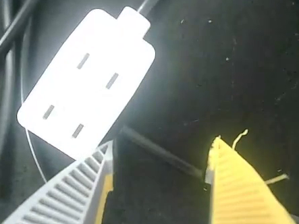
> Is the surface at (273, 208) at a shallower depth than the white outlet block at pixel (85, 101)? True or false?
True.
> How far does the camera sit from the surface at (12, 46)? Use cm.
12.2cm.
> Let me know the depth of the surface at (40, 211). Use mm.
89mm.
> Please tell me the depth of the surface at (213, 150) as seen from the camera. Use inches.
4.7in.
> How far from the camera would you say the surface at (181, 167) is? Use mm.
139mm.
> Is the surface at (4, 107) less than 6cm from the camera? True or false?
False.
